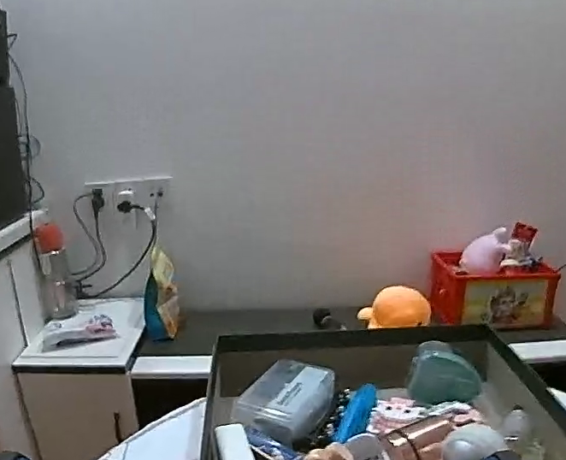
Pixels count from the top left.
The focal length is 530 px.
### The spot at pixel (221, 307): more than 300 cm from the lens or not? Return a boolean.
False

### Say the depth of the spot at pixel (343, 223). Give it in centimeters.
It's about 146.6 cm away.

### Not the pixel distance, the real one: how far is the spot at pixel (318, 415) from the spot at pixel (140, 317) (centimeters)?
Estimated: 102.1 cm.

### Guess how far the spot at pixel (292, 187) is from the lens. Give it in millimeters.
Estimated at 1438 mm.

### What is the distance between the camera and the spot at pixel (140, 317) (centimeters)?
Depth: 135.1 cm.

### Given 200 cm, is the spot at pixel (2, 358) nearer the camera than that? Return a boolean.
True

